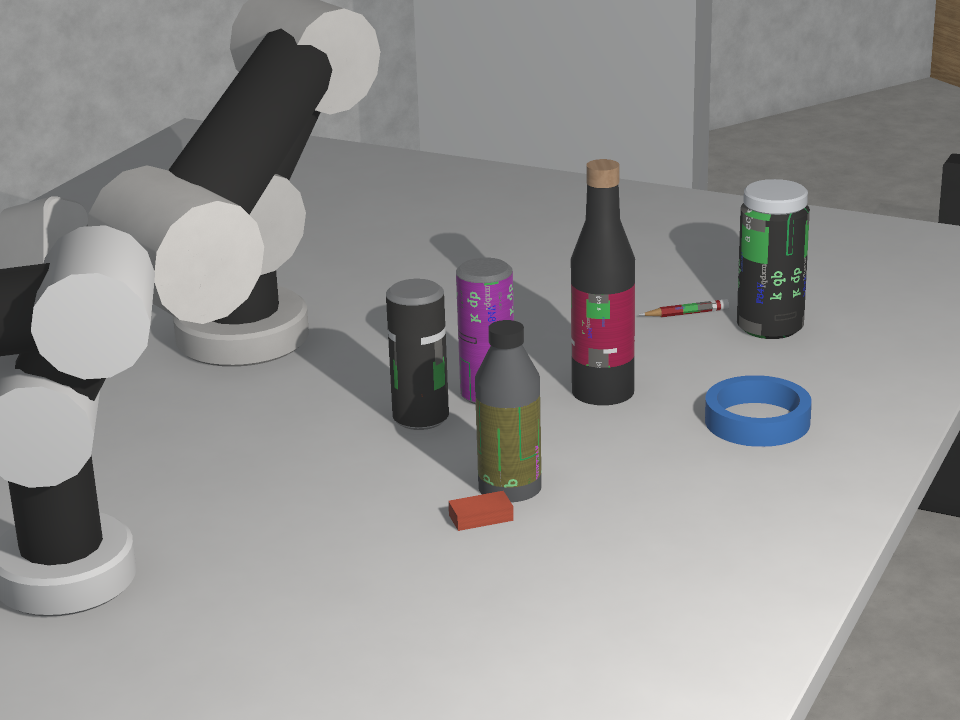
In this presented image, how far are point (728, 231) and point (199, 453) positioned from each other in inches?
29.05

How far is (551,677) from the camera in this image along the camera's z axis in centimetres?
141.3

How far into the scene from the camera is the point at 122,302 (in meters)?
1.403

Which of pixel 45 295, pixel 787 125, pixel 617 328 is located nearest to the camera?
pixel 45 295

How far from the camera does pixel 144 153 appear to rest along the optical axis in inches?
97.72

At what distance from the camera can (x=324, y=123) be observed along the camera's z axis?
4.589m

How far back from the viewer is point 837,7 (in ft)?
17.434

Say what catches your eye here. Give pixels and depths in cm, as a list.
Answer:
- pencil (689, 308): 197.8 cm
- can (478, 310): 176.3 cm

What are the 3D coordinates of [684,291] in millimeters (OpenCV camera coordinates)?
(219, -73, 2036)

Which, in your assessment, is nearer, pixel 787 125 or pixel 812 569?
pixel 812 569

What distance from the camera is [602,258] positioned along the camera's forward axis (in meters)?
1.742

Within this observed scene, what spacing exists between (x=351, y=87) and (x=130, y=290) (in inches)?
21.09

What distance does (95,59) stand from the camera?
422.5 centimetres

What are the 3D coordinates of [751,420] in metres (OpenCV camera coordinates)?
(0.245, 0.055, 1.717)

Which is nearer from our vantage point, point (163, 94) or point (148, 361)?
point (148, 361)

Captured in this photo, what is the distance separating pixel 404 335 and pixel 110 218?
30.1 centimetres

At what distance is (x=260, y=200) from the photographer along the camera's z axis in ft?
6.061

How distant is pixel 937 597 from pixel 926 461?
59.56 inches
